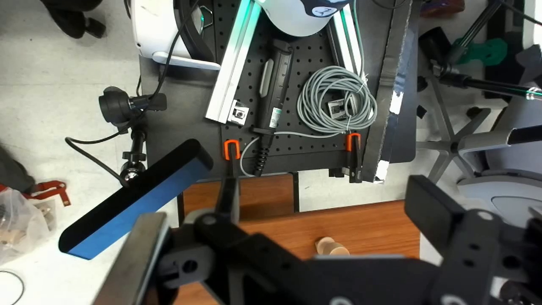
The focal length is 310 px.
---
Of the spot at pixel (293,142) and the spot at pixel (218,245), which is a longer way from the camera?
The spot at pixel (293,142)
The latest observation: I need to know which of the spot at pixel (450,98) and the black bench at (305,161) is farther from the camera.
The spot at pixel (450,98)
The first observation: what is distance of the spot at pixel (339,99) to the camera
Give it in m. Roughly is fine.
Around 0.66 metres
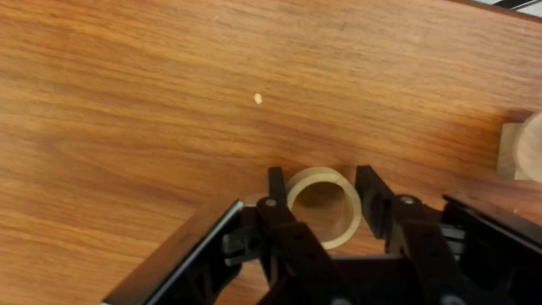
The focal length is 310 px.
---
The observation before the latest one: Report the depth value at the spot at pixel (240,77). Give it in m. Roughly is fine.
Around 0.57 metres
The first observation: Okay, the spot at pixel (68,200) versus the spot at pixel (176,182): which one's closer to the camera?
The spot at pixel (176,182)
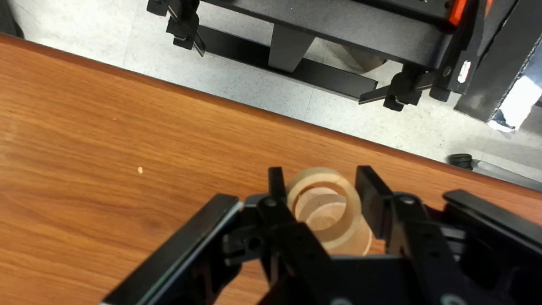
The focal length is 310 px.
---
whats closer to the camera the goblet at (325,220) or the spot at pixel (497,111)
The goblet at (325,220)
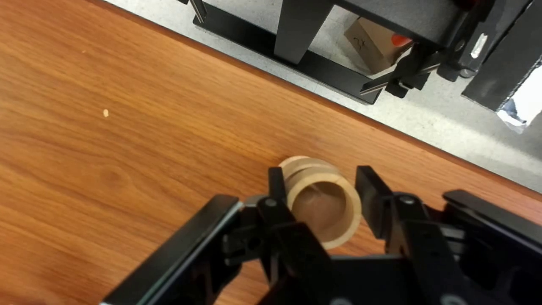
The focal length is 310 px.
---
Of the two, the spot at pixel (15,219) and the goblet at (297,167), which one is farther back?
The spot at pixel (15,219)
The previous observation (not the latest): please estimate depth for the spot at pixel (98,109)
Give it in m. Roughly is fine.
Around 0.26 metres
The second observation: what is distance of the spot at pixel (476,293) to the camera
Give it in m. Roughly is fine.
Around 0.07 metres
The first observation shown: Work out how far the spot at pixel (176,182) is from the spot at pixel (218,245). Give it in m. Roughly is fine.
Around 0.24 metres
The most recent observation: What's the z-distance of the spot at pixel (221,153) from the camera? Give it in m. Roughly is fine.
Around 0.24 metres
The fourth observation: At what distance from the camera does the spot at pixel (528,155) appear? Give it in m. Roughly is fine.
Around 1.07 metres
